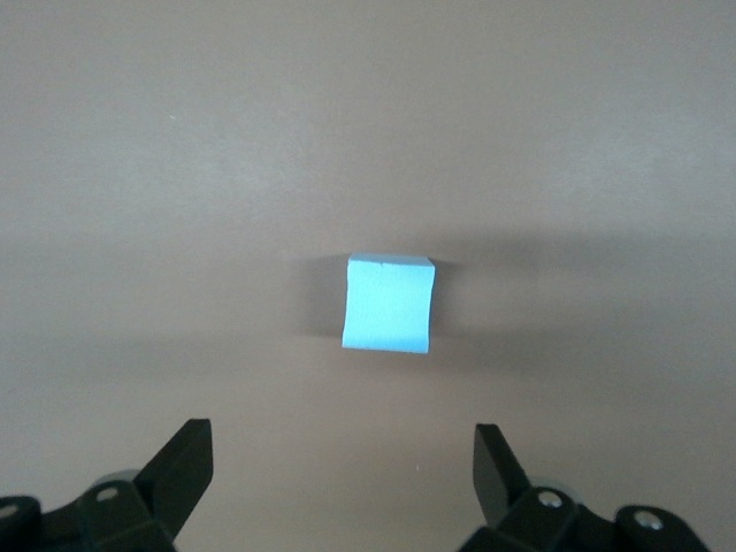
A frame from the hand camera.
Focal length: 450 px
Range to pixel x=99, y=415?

around 378 millimetres

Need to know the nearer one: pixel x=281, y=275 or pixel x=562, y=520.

pixel x=562, y=520

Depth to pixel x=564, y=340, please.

around 364 millimetres

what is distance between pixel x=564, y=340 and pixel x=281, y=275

around 237 millimetres

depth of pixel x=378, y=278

around 300 millimetres

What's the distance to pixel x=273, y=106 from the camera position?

around 340 millimetres

